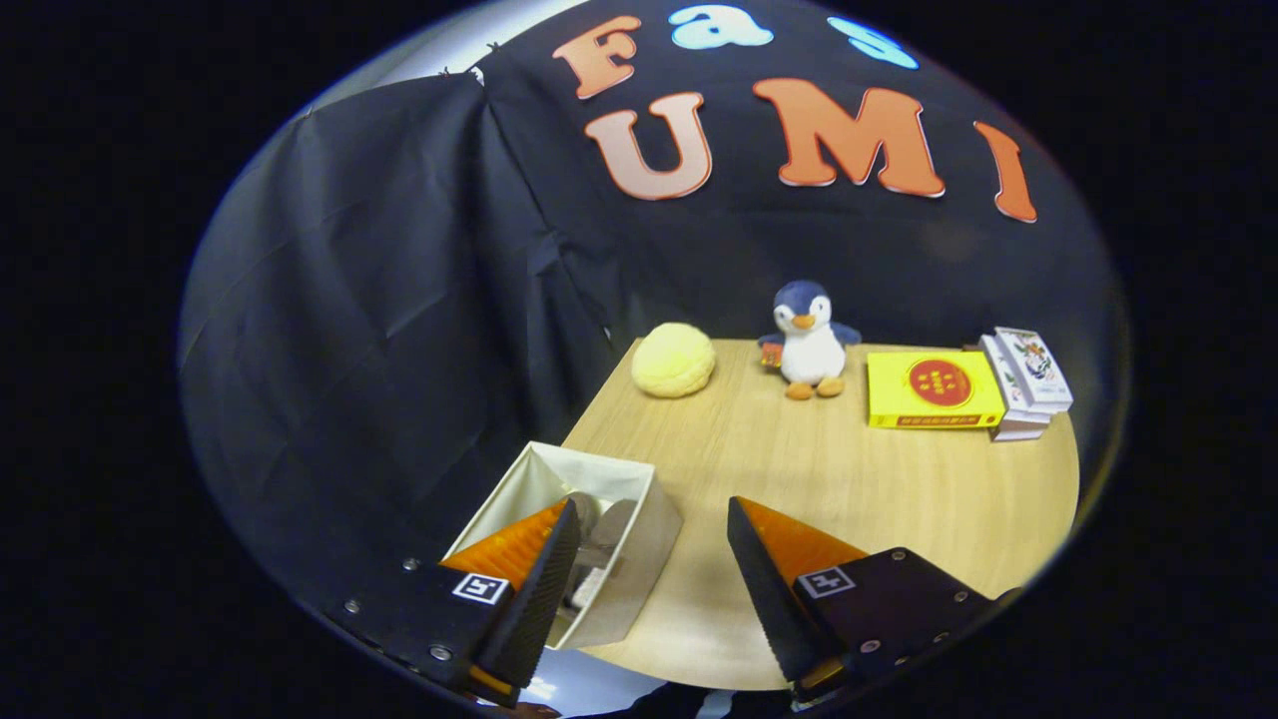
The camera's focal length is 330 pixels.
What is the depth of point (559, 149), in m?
0.677
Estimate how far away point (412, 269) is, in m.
0.607
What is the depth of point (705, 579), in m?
0.339
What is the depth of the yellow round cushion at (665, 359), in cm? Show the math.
Real size ~ 15.6 cm
Edge pixels: (633, 355), (714, 367)
Size in pixels = sqrt((714 - 633)**2 + (367 - 355)**2) = 82 px
Distance = focal length * real size / size in pixels = 330 * 15.6 / 82 = 62.8 cm
